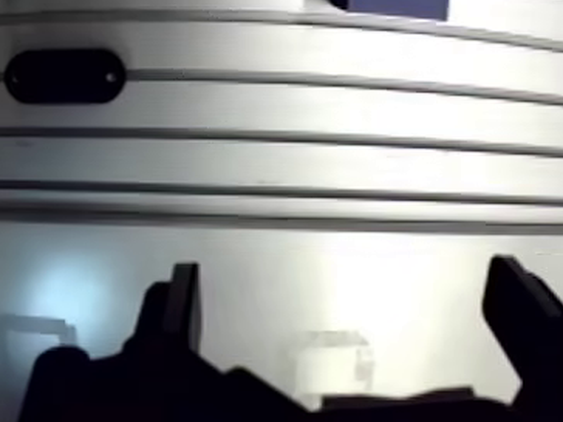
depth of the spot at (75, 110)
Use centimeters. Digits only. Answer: 47.5
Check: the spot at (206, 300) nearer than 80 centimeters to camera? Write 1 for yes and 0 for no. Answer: 1
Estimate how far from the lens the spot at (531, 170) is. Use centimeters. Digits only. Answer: 52.8
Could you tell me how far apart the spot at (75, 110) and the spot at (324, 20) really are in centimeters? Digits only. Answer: 22.0
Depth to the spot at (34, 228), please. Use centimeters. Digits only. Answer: 50.0
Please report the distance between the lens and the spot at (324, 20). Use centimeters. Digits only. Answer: 46.6
